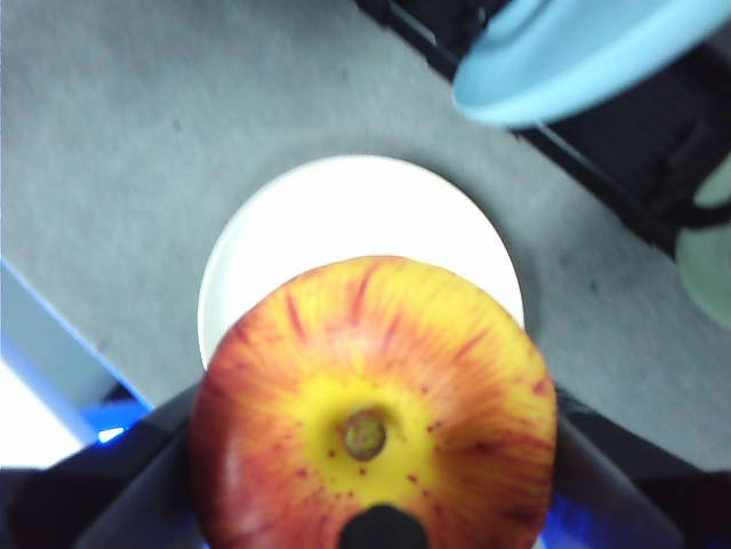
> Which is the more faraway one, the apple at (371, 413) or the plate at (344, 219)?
the plate
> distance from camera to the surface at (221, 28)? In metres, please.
approx. 0.364 m
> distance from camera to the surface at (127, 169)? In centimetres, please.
approx. 36.3 cm
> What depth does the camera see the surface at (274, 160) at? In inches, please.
approx. 14.0 in
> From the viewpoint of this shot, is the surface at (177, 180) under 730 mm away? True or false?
true
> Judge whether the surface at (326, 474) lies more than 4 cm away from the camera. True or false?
true
